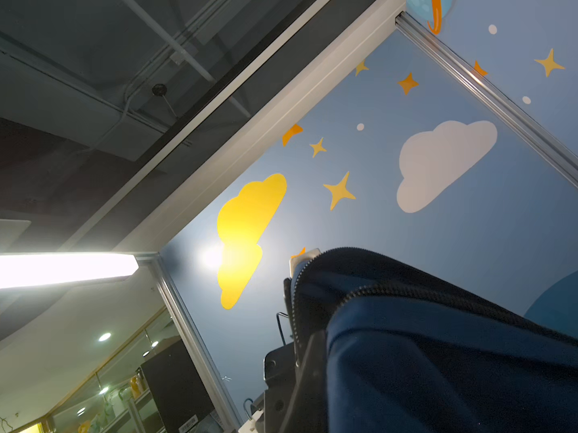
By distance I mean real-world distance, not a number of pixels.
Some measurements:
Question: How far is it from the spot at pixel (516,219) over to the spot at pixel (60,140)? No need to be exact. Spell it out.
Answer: two hundred ninety-four centimetres

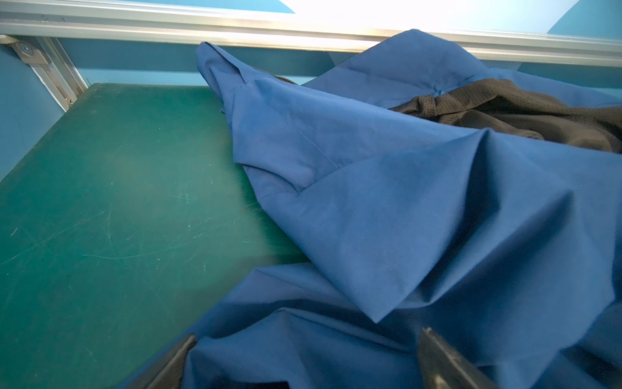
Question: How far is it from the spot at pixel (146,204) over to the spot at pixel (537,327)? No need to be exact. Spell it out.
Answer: twenty-seven centimetres

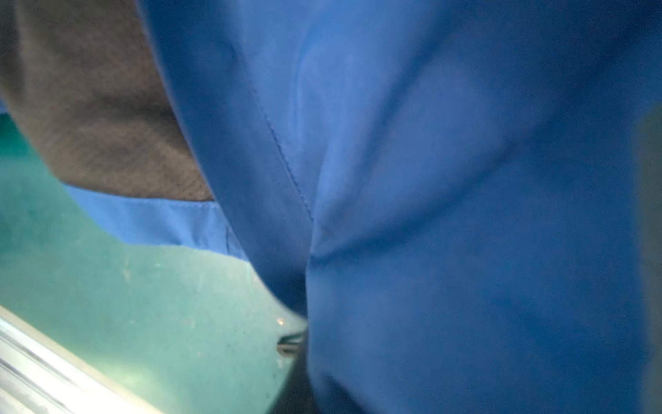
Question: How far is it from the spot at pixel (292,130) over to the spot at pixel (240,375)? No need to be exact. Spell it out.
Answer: twelve centimetres

